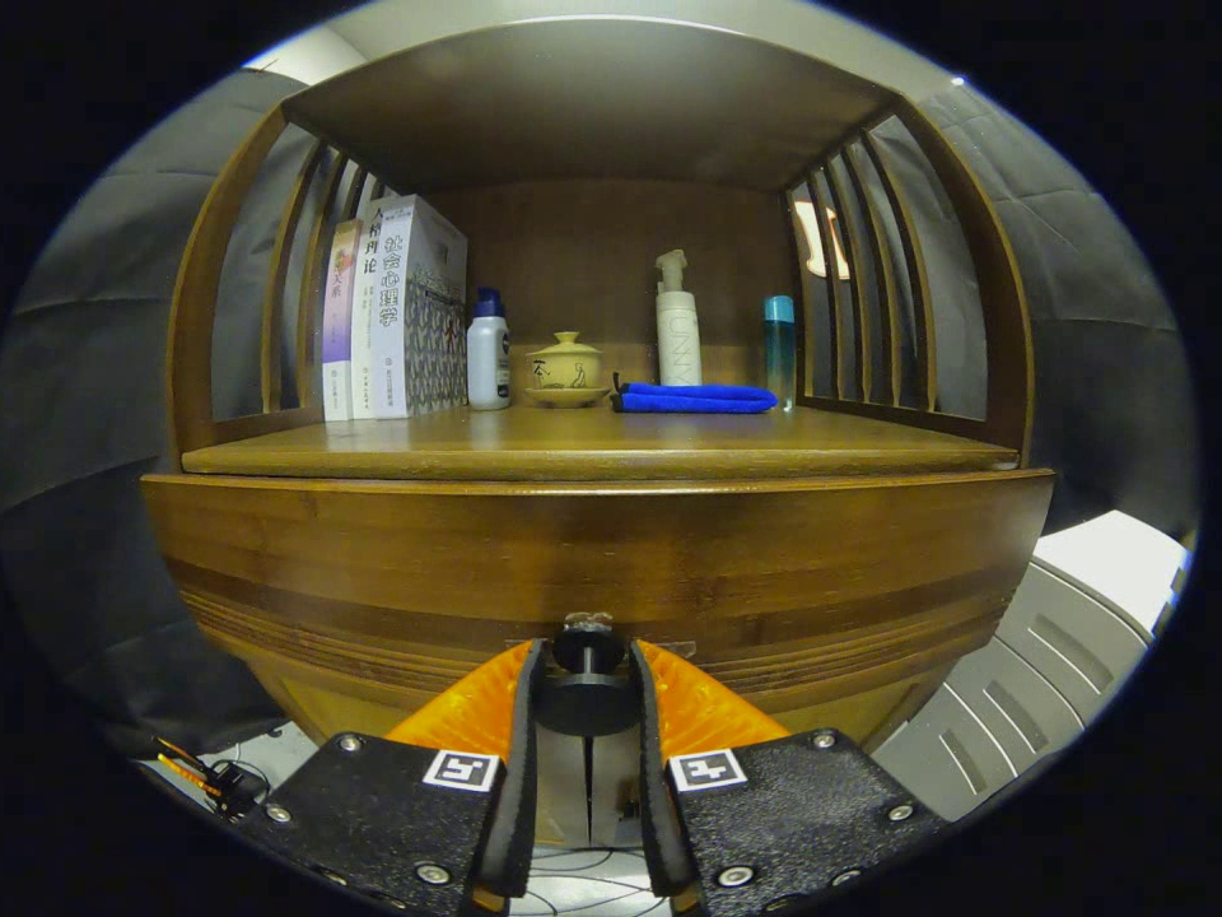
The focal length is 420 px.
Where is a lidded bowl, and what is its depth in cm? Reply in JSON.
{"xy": [564, 368], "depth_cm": 37.6}
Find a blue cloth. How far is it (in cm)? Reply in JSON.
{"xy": [696, 400], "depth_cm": 33.6}
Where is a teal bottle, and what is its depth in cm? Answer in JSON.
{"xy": [778, 345], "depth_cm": 39.3}
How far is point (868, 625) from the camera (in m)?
0.155
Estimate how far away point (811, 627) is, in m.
0.156
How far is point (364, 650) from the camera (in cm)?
16.8
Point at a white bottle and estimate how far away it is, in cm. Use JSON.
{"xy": [486, 357], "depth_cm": 37.2}
